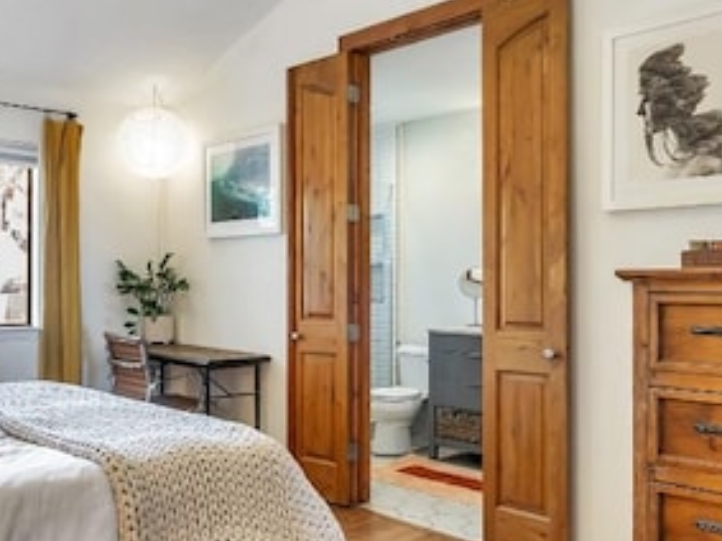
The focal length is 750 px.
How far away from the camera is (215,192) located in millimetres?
4779

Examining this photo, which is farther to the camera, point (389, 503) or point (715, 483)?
point (389, 503)

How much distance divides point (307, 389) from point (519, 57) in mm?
2035

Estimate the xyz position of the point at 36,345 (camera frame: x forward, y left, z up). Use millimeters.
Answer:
(4538, 2043, -476)

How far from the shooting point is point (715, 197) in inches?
109

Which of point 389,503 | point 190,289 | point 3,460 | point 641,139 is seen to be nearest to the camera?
point 3,460

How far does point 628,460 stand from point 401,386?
2981 mm

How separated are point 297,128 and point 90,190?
1.54 meters

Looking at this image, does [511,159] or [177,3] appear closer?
[511,159]

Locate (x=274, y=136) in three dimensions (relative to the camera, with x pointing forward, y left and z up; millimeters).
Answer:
(4400, 523, 775)

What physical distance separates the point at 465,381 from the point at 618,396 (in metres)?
1.85

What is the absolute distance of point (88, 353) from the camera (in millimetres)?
4776

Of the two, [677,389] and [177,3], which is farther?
[177,3]

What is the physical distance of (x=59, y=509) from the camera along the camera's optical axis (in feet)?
6.21

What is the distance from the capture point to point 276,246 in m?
4.42

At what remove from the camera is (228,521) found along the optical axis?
7.21 feet

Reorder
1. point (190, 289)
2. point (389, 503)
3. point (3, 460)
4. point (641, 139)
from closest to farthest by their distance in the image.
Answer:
point (3, 460)
point (641, 139)
point (389, 503)
point (190, 289)

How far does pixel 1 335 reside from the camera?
14.5 ft

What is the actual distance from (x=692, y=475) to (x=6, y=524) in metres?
1.93

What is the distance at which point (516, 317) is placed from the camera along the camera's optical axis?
331 centimetres

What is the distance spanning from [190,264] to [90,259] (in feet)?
2.14

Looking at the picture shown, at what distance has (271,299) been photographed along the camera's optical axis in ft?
14.6

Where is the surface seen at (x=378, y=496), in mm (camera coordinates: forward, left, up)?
(4189, -84, -1264)
